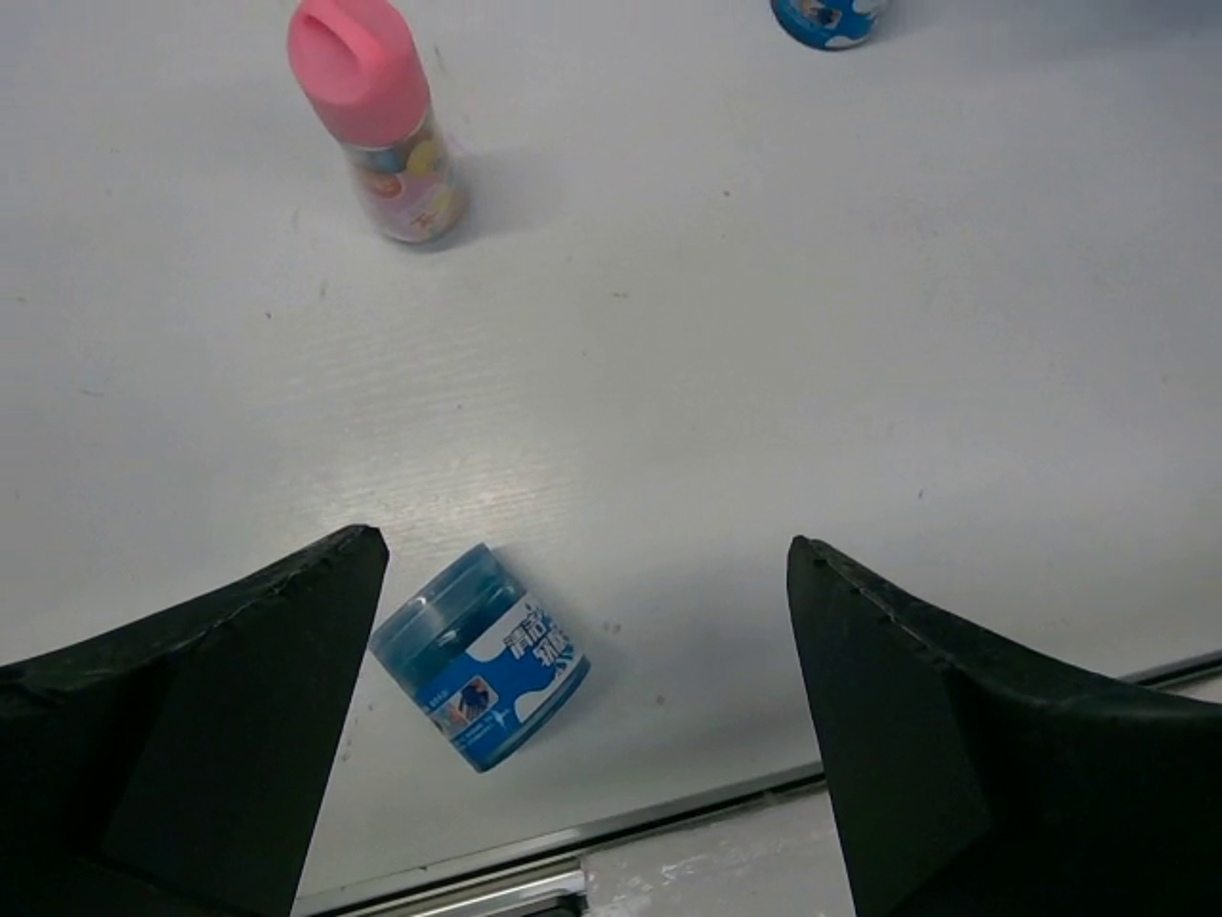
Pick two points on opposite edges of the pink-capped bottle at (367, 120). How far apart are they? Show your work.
Physical size ≈ 3.7 cm
Opposite edges: (331, 132), (429, 100)
Size in the image = √((429 - 331)² + (132 - 100)²) = 103 px
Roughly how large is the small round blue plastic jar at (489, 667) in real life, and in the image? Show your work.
Physical size ≈ 6.9 cm
Opposite edges: (422, 591), (541, 725)
Size in the image = √((541 - 422)² + (725 - 591)²) = 179 px
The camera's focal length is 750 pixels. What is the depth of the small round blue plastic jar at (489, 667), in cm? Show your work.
Distance = focal length × physical size / size in the image = 750 × 6.9 / 179 = 28.9 cm
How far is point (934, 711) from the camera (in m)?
0.08
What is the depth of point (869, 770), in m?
0.10
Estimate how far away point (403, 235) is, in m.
0.35
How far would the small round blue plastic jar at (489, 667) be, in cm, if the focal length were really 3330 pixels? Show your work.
Distance = focal length × physical size / size in the image = 3330 × 6.9 / 179 = 128.4 cm
